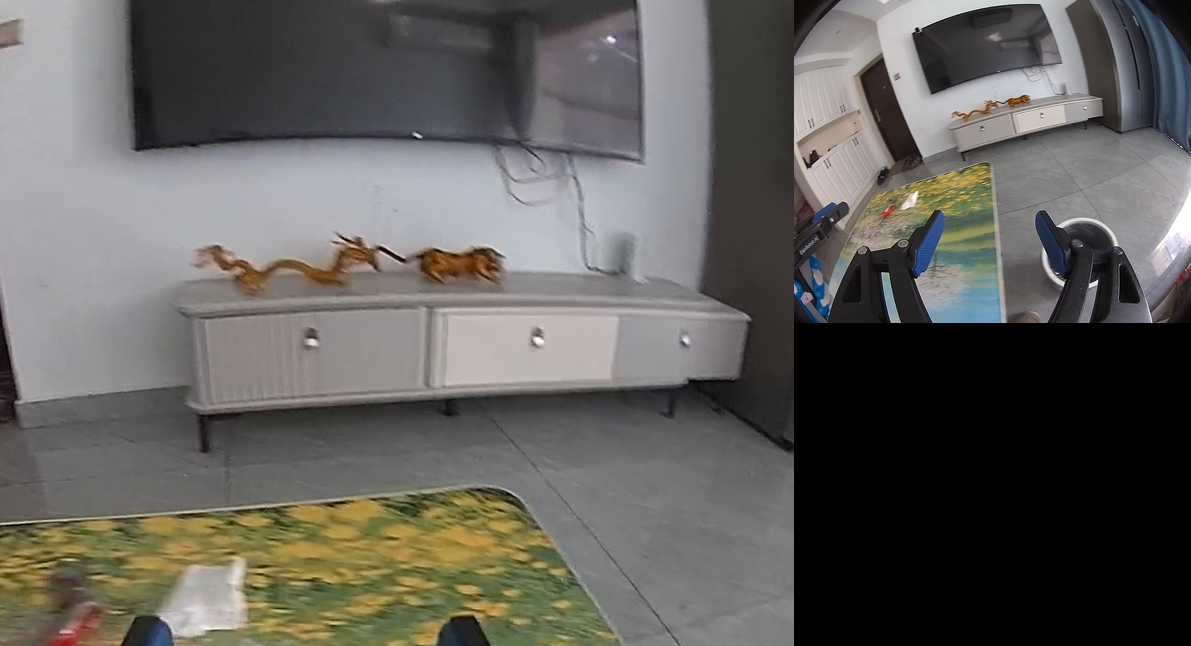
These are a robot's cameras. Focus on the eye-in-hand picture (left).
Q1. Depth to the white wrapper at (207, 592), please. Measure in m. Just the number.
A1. 0.37

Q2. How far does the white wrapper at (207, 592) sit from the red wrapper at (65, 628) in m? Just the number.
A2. 0.10

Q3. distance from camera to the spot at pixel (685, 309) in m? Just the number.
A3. 1.83

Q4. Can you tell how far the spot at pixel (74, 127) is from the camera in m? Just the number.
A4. 1.52

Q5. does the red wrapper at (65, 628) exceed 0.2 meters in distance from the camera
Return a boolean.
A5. true

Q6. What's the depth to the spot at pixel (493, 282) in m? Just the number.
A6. 1.77

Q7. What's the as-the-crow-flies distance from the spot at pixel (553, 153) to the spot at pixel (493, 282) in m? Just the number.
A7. 0.51

